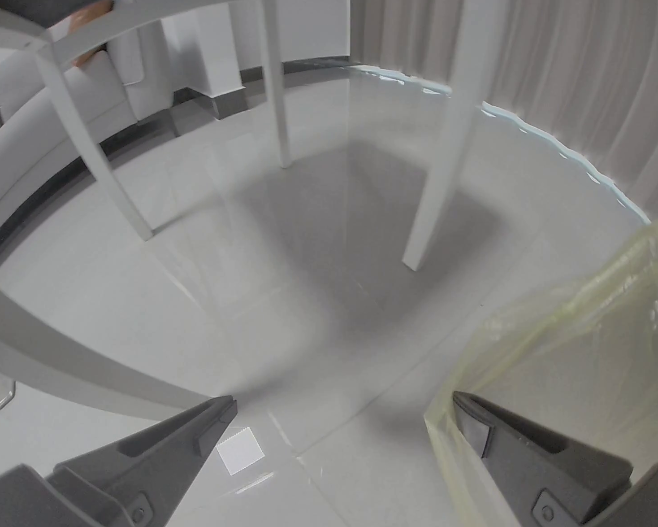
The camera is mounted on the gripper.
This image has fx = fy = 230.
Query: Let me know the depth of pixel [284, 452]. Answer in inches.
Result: The depth is 7.5 in.
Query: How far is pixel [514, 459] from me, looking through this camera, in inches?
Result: The camera is 1.6 in from pixel [514, 459].
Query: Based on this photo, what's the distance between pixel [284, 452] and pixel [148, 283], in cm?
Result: Looks like 33.4 cm.
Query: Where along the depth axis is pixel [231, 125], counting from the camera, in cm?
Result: Depth: 73.6 cm.
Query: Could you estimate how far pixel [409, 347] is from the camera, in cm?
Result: 25.9 cm or so.
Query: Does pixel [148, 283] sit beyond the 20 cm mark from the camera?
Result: yep
